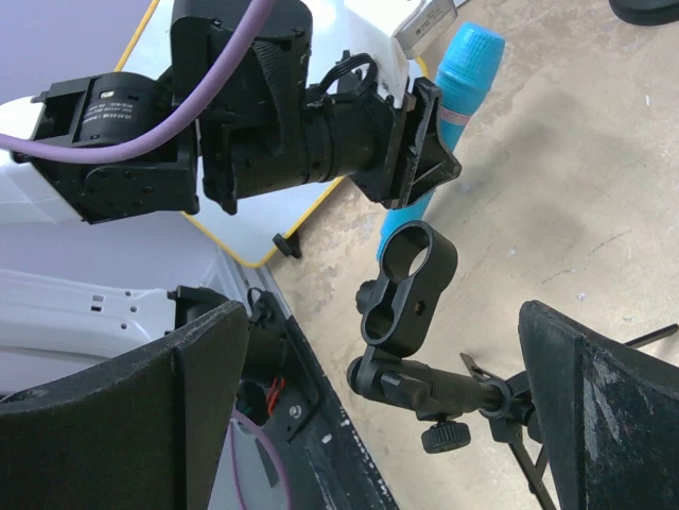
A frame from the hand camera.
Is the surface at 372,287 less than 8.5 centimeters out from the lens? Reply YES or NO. NO
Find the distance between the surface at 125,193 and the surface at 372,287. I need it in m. around 0.165 meters
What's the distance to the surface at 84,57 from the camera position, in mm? around 586 millimeters
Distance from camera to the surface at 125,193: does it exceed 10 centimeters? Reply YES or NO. YES
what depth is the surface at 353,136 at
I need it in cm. around 31.0 centimeters
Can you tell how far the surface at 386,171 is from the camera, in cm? around 33.0 centimeters
